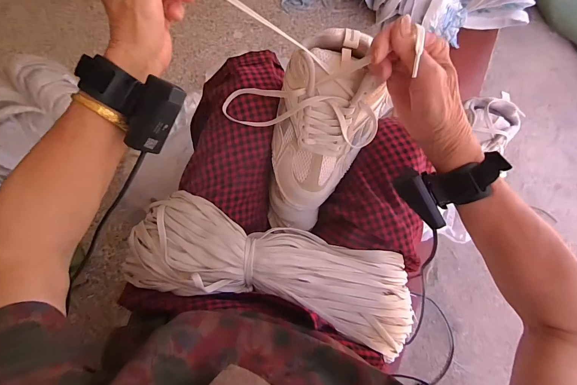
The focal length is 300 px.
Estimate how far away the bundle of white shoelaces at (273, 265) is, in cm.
36.8
